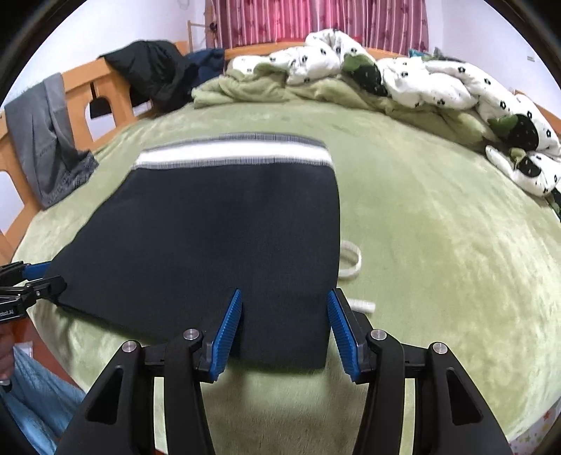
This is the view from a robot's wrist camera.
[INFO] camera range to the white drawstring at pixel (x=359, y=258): 18.2 centimeters
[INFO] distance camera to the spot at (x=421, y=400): 4.9 centimeters
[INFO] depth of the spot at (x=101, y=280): 13.4 centimeters
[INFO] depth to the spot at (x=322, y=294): 13.9 centimeters
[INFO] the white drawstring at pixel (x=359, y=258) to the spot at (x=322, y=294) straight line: 6.2 centimeters
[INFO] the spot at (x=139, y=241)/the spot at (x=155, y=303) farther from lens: the spot at (x=139, y=241)
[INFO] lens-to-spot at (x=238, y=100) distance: 69.3 centimeters
